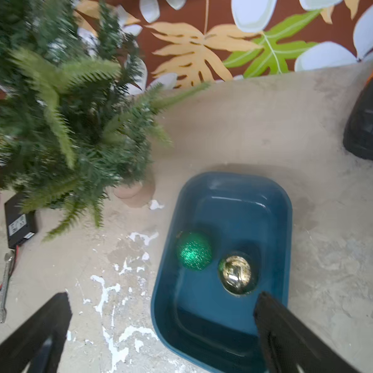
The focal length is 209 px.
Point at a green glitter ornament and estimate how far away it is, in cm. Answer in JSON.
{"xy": [195, 251], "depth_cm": 31.4}
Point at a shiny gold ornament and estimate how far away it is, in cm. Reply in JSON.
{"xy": [238, 274], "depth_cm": 28.7}
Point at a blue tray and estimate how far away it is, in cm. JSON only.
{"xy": [235, 199], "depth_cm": 37.8}
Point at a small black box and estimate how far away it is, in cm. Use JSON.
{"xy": [19, 220], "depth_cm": 52.9}
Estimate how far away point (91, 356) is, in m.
0.355
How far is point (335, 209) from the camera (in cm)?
32.3
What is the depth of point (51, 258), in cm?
47.4
